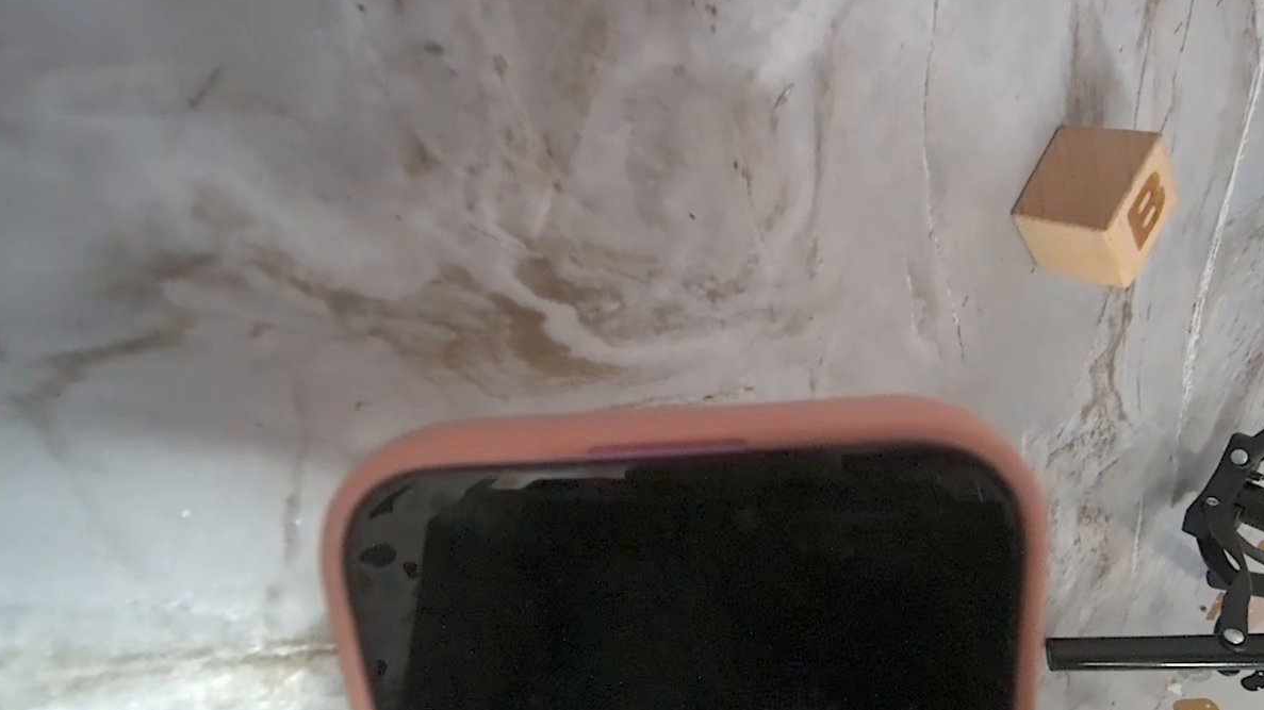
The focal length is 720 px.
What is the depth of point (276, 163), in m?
0.100
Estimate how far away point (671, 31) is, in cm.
12.8
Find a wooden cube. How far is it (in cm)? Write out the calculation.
Position in the image: (1095, 203)
Opposite edges: (1036, 165), (1159, 233)
Apparent size = √((1159 − 1036)² + (233 − 165)²) = 141 px
True size ≈ 4.0 cm
Distance from the camera = focal length × true size / apparent size = 720 × 4.0 / 141 = 20.4 cm
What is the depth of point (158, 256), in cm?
9.6
